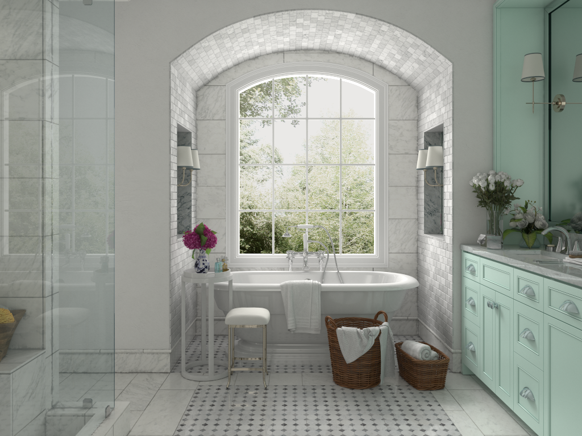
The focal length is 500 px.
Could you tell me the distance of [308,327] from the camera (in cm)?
451

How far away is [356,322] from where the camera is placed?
4.70 m

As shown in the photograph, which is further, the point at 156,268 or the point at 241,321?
the point at 156,268

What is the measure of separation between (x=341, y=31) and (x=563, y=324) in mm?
3350

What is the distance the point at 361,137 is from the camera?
35.3 ft

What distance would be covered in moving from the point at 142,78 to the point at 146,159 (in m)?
0.72

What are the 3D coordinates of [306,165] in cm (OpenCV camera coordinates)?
(18, -35, 569)

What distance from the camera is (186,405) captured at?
376 cm

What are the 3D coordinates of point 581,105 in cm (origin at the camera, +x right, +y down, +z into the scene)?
(222, -70, 385)

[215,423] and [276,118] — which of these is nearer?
[215,423]

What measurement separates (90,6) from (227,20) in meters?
1.76

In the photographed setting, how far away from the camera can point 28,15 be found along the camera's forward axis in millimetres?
2191

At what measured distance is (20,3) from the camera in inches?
83.7

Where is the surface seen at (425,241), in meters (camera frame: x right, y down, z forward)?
(1.43, 0.47, 5.32)

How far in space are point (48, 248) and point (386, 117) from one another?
4130 mm

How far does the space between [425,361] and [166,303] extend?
225 centimetres

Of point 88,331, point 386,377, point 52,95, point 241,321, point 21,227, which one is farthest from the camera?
point 386,377

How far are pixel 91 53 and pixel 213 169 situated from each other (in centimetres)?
284

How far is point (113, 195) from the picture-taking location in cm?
324

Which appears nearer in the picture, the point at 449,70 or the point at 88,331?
the point at 88,331

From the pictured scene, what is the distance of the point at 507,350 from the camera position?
3515mm

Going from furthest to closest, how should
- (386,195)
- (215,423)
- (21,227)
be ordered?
(386,195)
(215,423)
(21,227)

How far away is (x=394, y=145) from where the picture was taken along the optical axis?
5.67 meters
